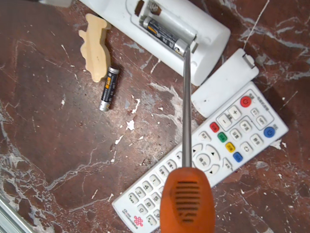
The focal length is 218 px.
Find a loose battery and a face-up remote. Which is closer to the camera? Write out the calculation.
Loose battery: pixel (109, 89), depth ≈ 21.4 cm
Face-up remote: pixel (245, 135), depth ≈ 18.4 cm
Depths: 18.4 < 21.4
Closer: face-up remote
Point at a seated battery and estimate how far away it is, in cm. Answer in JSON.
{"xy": [163, 34], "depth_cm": 17.7}
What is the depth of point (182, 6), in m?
0.169
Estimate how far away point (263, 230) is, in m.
0.220
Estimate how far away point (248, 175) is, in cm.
21.0
